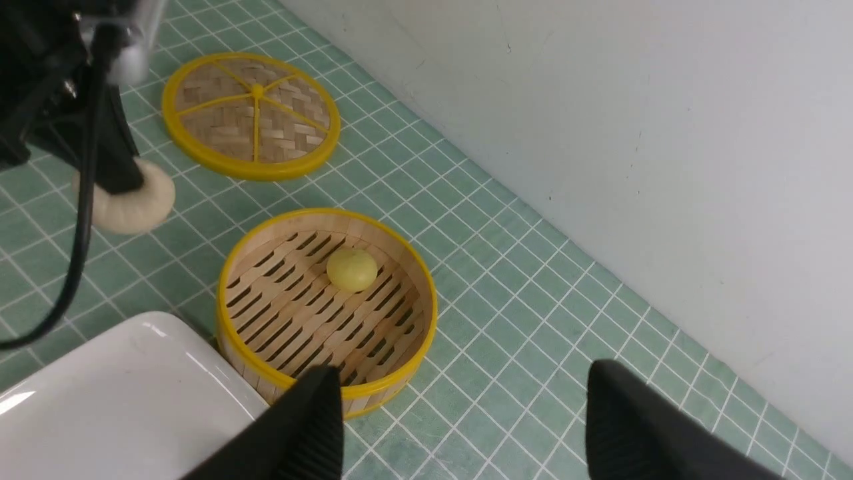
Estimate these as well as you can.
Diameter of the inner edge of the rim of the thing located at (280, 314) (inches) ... 9in
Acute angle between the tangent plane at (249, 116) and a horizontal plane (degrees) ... 13°
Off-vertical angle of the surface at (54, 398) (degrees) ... 65°
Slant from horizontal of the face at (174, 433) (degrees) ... 2°
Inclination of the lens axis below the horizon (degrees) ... 47°
